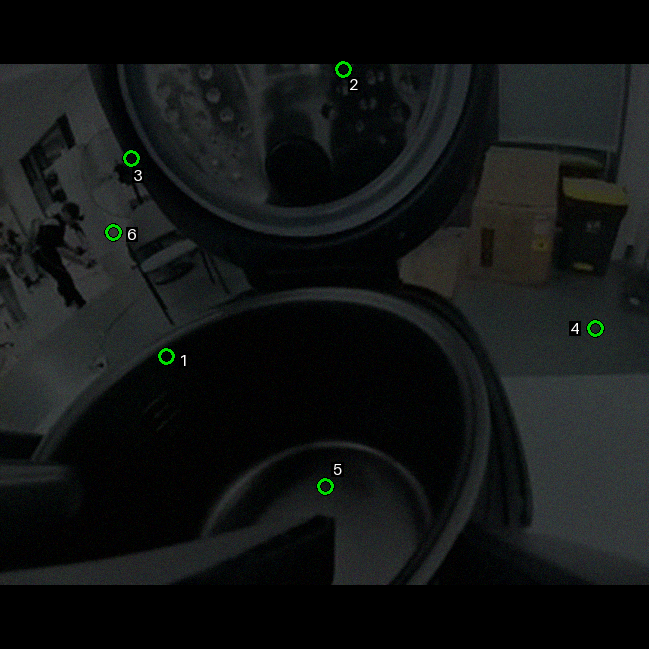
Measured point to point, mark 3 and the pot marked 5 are 27.0 cm apart.
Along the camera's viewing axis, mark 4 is 135.7 cm out.
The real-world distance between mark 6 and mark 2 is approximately 446.0 cm.
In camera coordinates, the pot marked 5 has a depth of 17.9 cm.
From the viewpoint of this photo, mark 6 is 374.1 cm away.
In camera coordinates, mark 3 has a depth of 23.5 cm.
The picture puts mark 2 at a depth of 17.1 cm.
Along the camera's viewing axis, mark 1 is 18.2 cm out.
